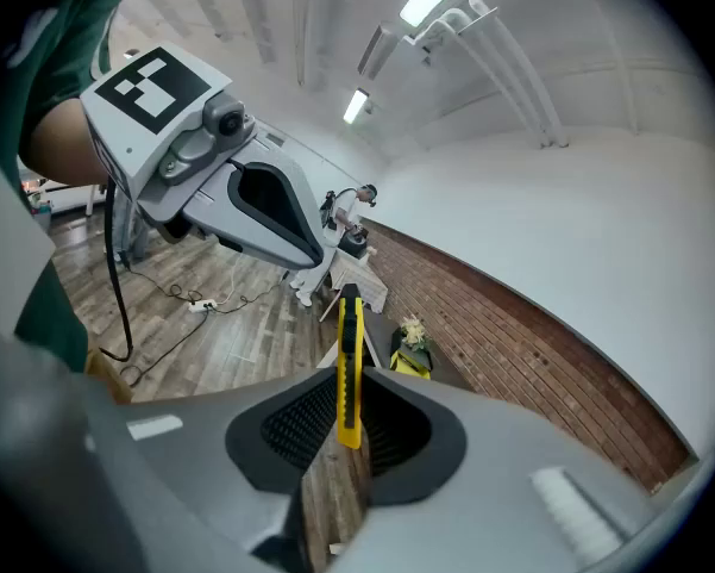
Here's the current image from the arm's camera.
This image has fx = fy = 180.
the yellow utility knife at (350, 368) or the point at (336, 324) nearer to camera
The yellow utility knife at (350, 368)
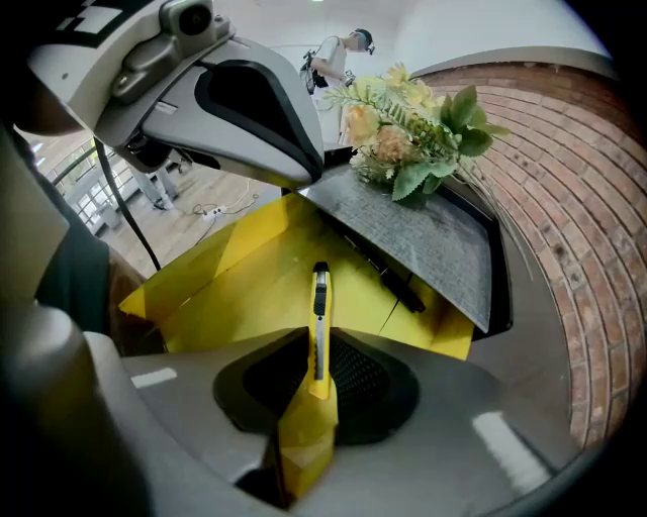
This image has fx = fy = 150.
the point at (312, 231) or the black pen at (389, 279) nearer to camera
The black pen at (389, 279)
